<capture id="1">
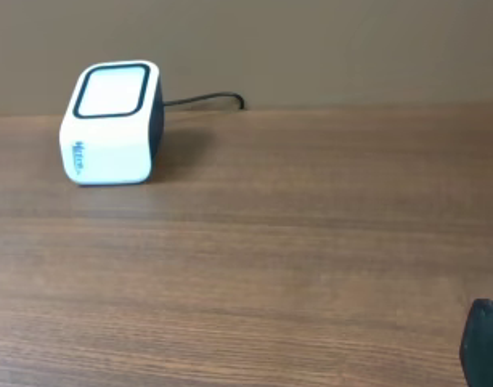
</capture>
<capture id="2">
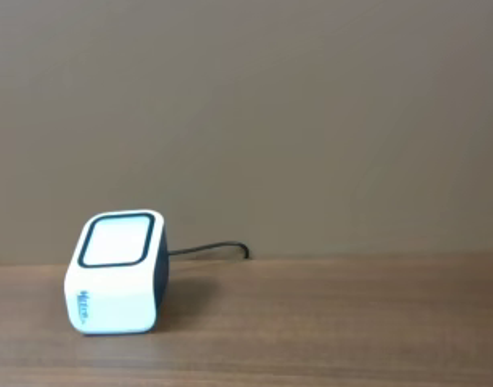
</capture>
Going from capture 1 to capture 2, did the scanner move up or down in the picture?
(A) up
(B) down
(B) down
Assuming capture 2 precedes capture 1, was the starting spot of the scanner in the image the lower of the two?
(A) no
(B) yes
(B) yes
